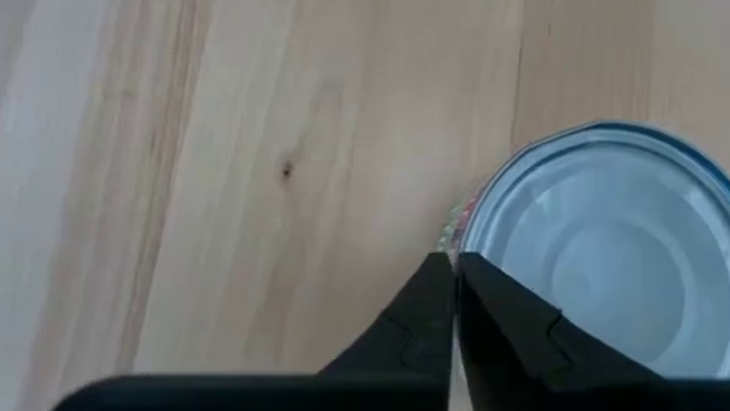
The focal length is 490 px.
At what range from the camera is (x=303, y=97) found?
0.145m

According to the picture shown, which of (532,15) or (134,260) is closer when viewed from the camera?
(134,260)

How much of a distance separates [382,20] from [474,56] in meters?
0.031

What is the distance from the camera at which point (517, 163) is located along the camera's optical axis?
11.2 cm

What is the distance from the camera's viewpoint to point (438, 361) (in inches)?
2.45

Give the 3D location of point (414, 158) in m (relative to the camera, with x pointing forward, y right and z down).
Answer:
(0.145, 0.015, -0.014)

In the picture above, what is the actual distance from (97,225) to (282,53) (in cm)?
6.8

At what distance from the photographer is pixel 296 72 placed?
0.145 m

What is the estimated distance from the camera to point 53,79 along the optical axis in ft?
0.458

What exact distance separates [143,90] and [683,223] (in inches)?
5.69

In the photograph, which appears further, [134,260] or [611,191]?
[134,260]

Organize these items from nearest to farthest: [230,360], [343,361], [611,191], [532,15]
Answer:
[343,361] → [611,191] → [230,360] → [532,15]

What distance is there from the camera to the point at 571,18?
0.156 m

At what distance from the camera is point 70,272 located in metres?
0.133

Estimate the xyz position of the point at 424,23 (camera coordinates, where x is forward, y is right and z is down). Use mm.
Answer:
(151, 19, -56)

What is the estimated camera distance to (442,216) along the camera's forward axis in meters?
0.143

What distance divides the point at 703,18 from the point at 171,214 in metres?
0.184

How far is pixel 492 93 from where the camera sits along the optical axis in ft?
0.492

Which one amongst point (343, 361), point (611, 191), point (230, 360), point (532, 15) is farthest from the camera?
point (532, 15)

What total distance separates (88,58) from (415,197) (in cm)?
9.8

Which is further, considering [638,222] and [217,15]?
[217,15]

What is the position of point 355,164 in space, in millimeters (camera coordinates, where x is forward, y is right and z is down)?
(143, -3, -12)

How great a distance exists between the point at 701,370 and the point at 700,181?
4.5 cm
